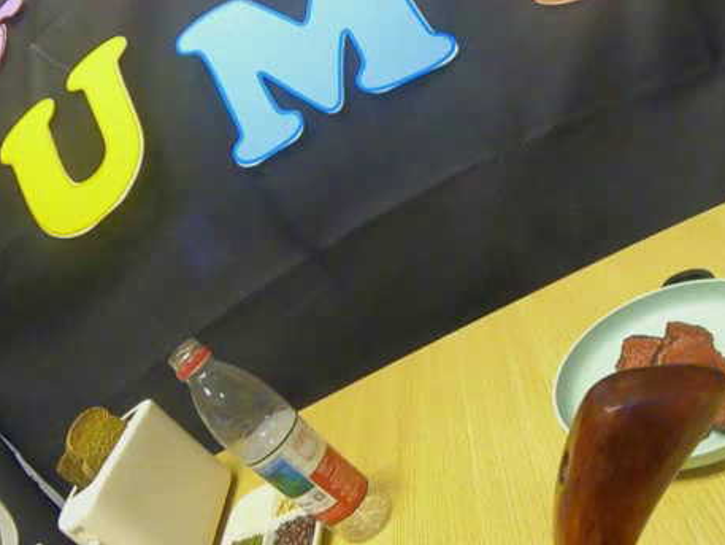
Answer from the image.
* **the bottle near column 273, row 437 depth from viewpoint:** 0.355 m
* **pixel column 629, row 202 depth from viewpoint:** 0.646 m
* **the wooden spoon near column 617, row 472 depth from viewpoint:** 0.077 m
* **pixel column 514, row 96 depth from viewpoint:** 0.638 m
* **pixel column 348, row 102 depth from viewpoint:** 0.686 m
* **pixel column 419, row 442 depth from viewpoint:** 0.457 m
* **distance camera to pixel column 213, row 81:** 0.712 m
